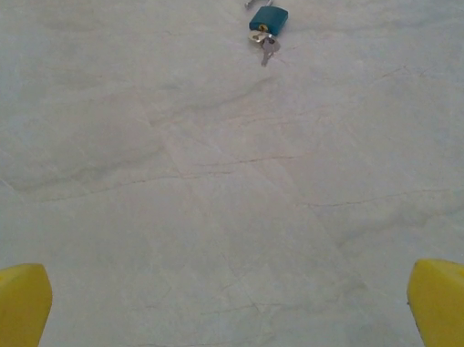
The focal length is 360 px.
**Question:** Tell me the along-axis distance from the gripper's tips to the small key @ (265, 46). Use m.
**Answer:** 0.223 m

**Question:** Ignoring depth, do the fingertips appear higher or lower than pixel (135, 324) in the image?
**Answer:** higher

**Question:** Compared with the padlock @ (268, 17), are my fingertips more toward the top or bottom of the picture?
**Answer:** bottom

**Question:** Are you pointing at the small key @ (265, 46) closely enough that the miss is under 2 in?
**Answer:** yep

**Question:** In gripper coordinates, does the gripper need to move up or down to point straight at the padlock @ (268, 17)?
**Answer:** up

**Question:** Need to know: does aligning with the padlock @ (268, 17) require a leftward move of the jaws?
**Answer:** nope

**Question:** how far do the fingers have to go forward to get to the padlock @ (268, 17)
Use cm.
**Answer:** 23.8 cm

